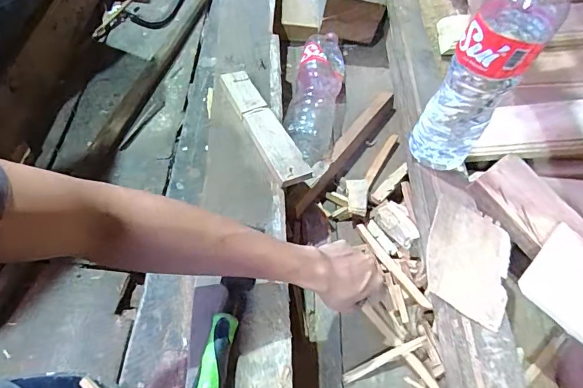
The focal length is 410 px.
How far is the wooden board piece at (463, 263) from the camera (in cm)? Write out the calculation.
Endpoints: (443, 194), (495, 332)
True size ≈ 19.4 cm
Size in the image = √((495 − 443)² + (332 − 194)²) = 147 px
Distance from the camera = focal length × true size / size in the image = 410 × 19.4 / 147 = 54.1 cm
